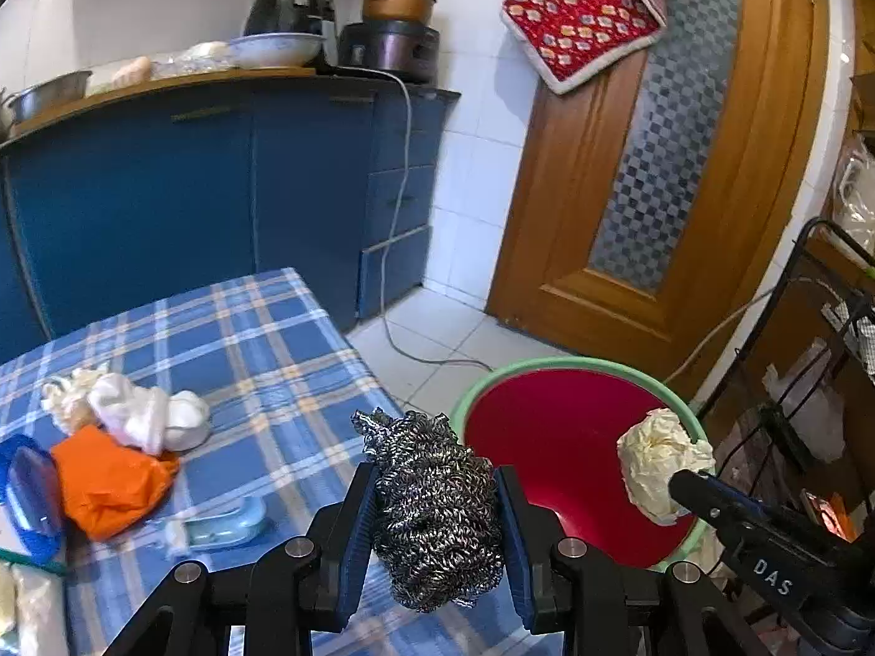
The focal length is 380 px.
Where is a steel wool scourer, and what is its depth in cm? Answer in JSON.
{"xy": [436, 502], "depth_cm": 9.4}
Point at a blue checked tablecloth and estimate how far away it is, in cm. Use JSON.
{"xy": [250, 348], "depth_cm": 29.8}
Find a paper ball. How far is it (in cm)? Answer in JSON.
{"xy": [660, 453], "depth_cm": 19.2}
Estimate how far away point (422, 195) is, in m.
1.226
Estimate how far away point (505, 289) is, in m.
1.315
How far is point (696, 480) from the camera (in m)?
0.166
